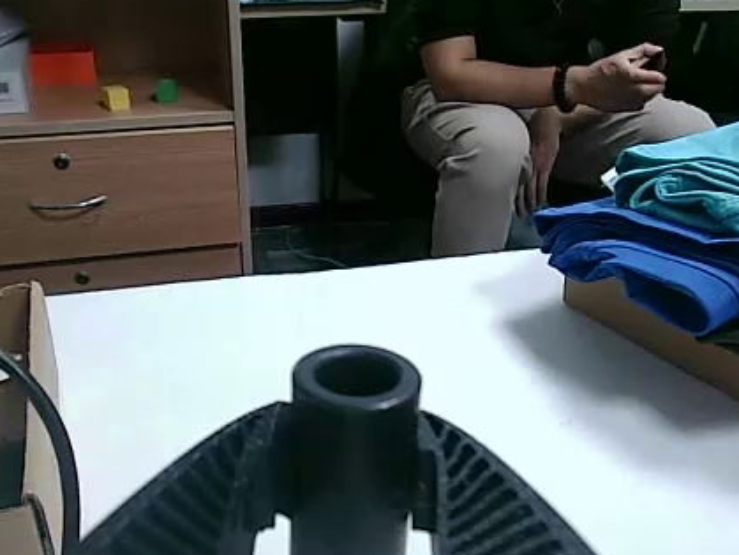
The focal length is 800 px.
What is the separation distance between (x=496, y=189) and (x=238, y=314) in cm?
83.5

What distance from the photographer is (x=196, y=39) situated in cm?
124.2

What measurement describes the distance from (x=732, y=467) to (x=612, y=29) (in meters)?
1.251

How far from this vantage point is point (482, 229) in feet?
4.067

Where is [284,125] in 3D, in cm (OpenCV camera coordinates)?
(-17.6, -31.5, 166.5)

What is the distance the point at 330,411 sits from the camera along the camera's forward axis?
116 mm

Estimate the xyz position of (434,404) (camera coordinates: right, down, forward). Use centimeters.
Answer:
(2.9, 5.7, 35.7)

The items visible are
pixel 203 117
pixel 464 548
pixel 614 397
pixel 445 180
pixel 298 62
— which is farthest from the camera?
pixel 298 62

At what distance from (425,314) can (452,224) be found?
839mm

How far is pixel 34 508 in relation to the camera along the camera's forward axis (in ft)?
0.769

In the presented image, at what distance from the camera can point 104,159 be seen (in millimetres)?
1031

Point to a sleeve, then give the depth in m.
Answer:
[351, 480], 0.120 m

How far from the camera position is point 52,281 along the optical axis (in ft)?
3.585

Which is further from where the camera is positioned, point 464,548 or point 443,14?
point 443,14

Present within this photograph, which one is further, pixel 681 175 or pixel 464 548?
pixel 681 175

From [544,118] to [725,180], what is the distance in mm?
955

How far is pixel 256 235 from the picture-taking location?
182.1 cm

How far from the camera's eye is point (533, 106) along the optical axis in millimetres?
1241
